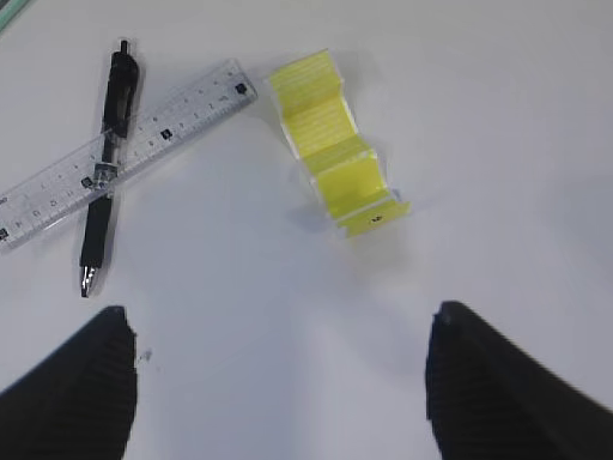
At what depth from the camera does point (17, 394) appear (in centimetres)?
8.4

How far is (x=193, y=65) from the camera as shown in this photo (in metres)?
0.336

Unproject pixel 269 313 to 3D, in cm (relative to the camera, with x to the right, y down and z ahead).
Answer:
(-1.9, 4.4, 31.2)

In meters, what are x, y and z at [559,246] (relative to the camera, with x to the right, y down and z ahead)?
(0.130, 0.008, 0.311)

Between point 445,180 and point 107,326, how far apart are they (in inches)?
9.68

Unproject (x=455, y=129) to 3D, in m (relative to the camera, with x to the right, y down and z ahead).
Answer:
(0.082, -0.055, 0.324)

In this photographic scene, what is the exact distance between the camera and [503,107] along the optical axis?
324mm

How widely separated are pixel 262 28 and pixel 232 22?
0.060 feet

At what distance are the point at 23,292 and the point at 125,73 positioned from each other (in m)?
0.133

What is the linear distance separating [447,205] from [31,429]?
0.268 metres

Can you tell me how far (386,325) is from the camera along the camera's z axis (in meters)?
0.309

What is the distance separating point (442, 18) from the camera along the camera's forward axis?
0.334m

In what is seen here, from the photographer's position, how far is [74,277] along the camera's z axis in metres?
0.319

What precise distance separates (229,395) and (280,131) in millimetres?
144

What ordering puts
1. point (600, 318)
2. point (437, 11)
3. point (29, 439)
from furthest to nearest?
1. point (437, 11)
2. point (600, 318)
3. point (29, 439)

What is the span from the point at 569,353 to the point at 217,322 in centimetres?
17.8

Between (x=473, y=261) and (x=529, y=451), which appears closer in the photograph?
(x=529, y=451)

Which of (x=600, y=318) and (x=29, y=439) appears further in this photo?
(x=600, y=318)

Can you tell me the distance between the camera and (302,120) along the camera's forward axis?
316mm

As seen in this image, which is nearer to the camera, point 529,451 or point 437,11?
point 529,451

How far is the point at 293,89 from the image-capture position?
11.82 inches

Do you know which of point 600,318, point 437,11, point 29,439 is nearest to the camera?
point 29,439

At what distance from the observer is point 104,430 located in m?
0.101
